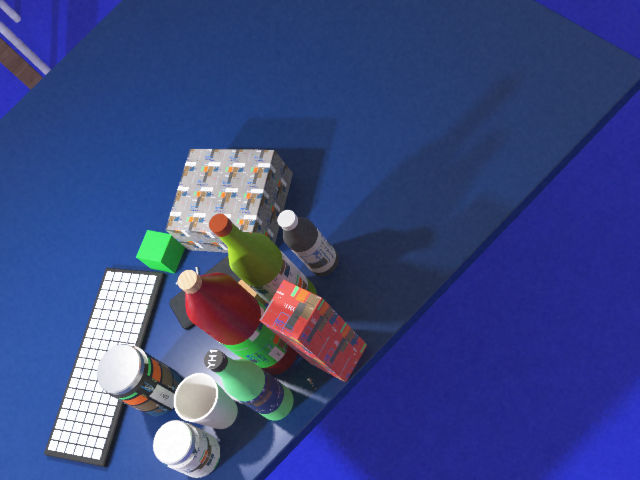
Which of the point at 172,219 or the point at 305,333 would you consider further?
the point at 172,219

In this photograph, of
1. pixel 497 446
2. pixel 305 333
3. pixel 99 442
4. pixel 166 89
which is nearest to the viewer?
pixel 305 333

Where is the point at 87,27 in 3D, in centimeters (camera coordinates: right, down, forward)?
(-84.0, -76.8, 331.3)

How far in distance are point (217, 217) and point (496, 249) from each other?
1.209m

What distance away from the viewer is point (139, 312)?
1660mm

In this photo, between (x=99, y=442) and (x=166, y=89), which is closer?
(x=99, y=442)

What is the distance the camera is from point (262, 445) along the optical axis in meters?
1.481

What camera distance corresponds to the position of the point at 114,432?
62.12 inches

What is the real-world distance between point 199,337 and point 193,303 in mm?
312

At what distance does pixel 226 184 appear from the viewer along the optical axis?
162.1 cm

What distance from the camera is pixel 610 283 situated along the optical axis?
87.68 inches

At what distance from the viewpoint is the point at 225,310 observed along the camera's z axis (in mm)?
1323

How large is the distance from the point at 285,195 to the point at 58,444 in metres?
0.594

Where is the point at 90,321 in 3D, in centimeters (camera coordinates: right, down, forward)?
(-42.4, 15.1, 169.4)

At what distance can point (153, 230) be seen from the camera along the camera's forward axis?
1751 millimetres

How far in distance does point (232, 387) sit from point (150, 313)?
354 mm

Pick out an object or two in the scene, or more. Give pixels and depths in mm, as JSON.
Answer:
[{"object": "keyboard", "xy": [83, 397], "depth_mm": 1625}, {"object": "jar", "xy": [138, 379], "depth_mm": 1462}]

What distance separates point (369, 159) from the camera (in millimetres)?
1643
